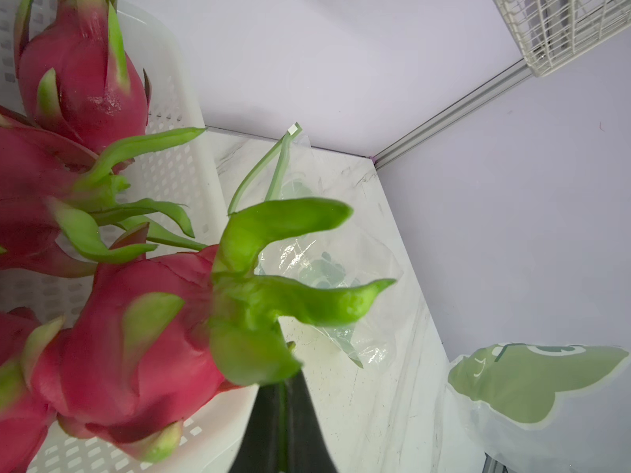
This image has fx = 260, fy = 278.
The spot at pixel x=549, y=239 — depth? It's roughly 59.9 cm from the lens.
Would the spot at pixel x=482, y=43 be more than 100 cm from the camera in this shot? no
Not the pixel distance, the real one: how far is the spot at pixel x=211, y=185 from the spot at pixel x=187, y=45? ~16.7 cm
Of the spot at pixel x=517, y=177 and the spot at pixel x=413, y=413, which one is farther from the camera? The spot at pixel x=517, y=177 is deeper.
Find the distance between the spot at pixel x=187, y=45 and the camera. Maybe 27.3 cm.
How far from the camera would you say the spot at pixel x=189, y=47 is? The camera is 27.5 cm from the spot at pixel x=189, y=47.
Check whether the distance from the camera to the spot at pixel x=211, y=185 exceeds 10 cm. yes
